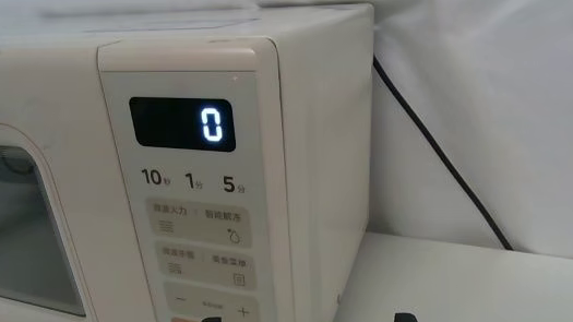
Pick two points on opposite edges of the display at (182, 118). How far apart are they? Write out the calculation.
Actual size ≈ 2.3 cm
Edges: (181, 147), (183, 98)
Apparent size = √((183 − 181)² + (147 − 98)²) = 49 px
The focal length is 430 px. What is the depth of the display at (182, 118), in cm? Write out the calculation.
Depth = focal length × actual size / apparent size = 430 × 2.3 / 49 = 20.2 cm
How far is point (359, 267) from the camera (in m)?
0.46
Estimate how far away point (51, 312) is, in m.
0.30
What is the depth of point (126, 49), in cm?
19.1
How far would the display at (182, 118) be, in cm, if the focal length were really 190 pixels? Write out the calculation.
Depth = focal length × actual size / apparent size = 190 × 2.3 / 49 = 8.9 cm
